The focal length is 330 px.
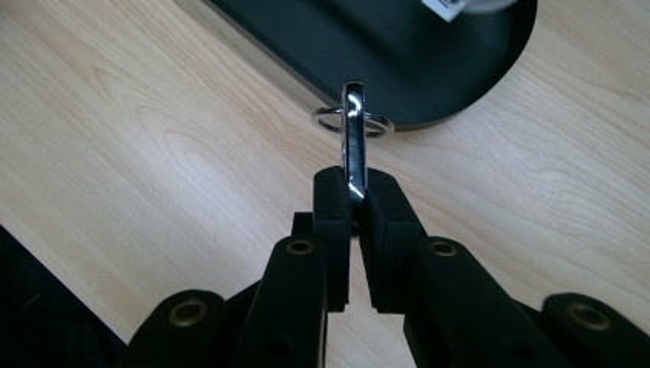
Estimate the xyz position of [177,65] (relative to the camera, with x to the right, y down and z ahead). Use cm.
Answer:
(-10.9, -8.9, 24.7)

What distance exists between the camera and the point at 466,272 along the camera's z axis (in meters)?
0.067

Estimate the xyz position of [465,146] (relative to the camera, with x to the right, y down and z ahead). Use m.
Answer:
(0.097, -0.026, 0.227)

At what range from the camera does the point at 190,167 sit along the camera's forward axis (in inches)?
9.60

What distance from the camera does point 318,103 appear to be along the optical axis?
0.237 meters

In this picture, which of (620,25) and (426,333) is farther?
(620,25)

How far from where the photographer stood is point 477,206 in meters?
0.226

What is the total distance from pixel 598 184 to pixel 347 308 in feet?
0.617

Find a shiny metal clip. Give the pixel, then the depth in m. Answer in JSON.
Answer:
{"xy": [353, 138], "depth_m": 0.093}

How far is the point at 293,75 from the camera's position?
0.235 m

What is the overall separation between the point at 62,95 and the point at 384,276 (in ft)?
0.956

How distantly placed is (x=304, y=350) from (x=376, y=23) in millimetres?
232

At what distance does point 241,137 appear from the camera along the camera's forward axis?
0.241m

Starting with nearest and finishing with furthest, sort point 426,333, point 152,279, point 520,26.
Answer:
point 426,333, point 520,26, point 152,279

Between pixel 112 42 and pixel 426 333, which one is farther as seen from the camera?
pixel 112 42

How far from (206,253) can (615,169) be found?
0.938ft

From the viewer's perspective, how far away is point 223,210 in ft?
0.790

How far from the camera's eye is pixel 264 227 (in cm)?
23.8
